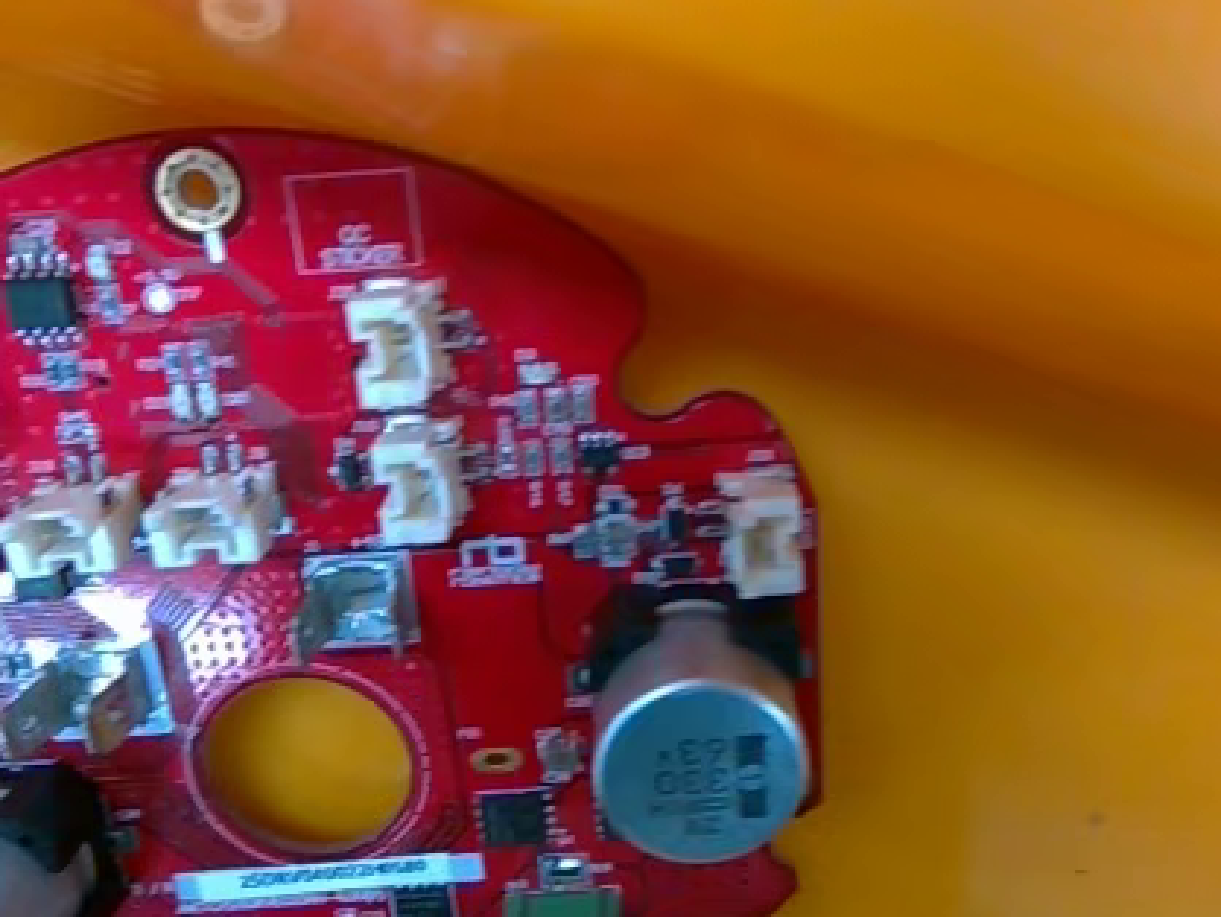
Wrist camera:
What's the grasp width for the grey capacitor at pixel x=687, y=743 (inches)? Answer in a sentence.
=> From the image, the width of the grey capacitor at pixel x=687, y=743 is estimated at 0.7 in.
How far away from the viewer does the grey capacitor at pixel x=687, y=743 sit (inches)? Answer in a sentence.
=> In camera coordinates, the grey capacitor at pixel x=687, y=743 has a depth of 3.3 in.
